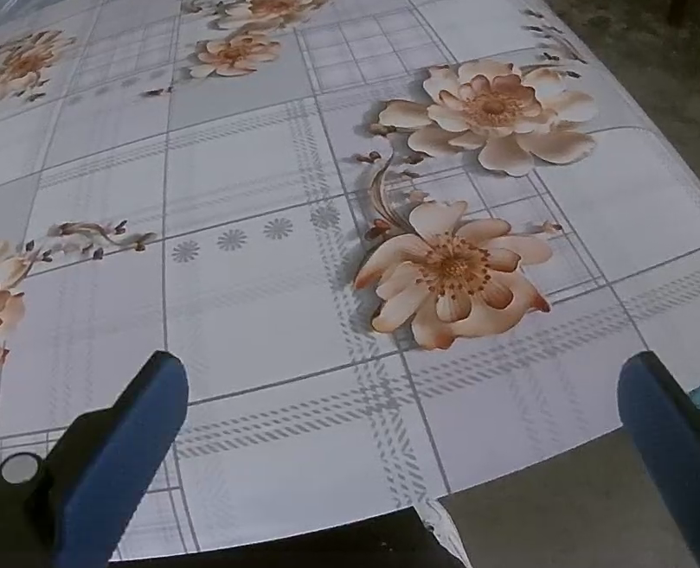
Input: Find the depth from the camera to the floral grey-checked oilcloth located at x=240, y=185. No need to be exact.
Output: The camera is 286 millimeters from the floral grey-checked oilcloth located at x=240, y=185.
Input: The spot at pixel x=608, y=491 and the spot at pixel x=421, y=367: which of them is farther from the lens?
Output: It's the spot at pixel x=608, y=491.
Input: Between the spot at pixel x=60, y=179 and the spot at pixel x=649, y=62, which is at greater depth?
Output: It's the spot at pixel x=649, y=62.
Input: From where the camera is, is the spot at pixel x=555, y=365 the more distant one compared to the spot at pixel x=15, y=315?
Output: No.
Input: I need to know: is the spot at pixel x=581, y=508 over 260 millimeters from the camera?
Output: Yes.
